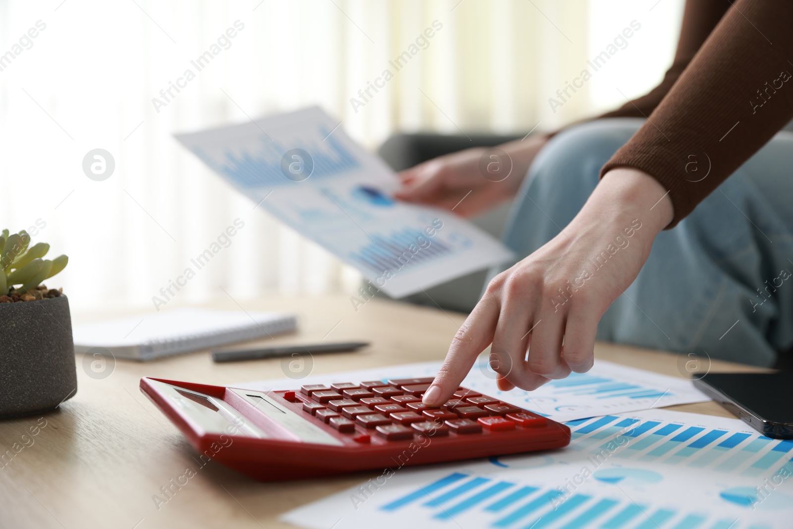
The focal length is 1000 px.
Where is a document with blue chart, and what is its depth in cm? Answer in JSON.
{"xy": [345, 200], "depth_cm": 78.1}
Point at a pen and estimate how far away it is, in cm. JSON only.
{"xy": [285, 351], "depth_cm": 65.3}
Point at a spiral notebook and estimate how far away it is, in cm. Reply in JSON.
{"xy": [178, 332], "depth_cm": 68.6}
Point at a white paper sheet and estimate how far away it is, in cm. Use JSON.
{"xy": [544, 399], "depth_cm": 54.8}
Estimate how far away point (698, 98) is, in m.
0.538
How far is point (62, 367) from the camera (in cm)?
51.1
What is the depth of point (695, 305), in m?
0.684
